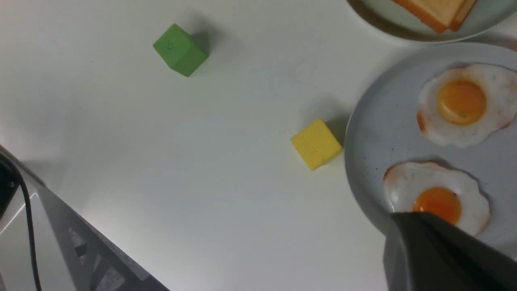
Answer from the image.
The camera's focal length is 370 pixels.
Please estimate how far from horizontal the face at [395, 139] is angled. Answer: 1 deg.
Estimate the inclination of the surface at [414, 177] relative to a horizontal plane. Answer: 2 deg.
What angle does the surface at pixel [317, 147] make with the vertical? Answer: 89 deg.
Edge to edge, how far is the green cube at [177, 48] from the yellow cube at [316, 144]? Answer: 143 mm.
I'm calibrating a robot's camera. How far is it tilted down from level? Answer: 70 deg.
